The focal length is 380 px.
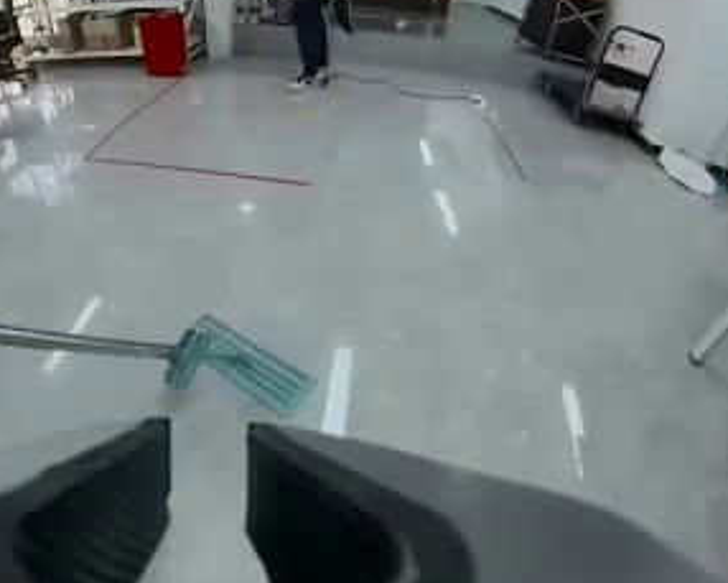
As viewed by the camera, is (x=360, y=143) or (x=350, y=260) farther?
(x=360, y=143)

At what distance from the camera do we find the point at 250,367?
0.756 meters

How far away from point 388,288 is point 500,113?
196.0 cm

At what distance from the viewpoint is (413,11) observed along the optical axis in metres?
3.736

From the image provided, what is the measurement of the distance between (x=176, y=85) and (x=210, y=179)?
1.270m

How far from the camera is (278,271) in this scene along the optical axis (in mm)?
1196

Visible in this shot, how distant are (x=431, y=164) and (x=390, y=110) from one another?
2.077 feet

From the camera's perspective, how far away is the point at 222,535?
0.684m

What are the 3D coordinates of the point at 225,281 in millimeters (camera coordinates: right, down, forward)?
(-414, -26, 1117)

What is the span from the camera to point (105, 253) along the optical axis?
3.469 feet

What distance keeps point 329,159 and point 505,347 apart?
107.9 centimetres

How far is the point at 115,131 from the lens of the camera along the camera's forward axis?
159.1cm

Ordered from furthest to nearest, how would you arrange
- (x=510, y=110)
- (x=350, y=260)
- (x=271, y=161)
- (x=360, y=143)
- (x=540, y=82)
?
(x=540, y=82) → (x=510, y=110) → (x=360, y=143) → (x=271, y=161) → (x=350, y=260)

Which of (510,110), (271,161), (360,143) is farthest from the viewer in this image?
(510,110)

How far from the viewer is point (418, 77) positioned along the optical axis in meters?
2.819

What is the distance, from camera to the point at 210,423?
2.713 ft

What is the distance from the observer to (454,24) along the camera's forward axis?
3508mm

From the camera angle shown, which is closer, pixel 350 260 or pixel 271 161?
pixel 350 260

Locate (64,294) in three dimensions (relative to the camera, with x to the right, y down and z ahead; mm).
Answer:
(-880, 29, 911)

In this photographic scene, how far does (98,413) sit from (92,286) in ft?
1.424

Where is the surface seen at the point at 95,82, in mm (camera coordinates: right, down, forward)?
(-1831, -1538, 2029)

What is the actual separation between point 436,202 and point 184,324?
1131mm

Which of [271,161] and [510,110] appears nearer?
[271,161]
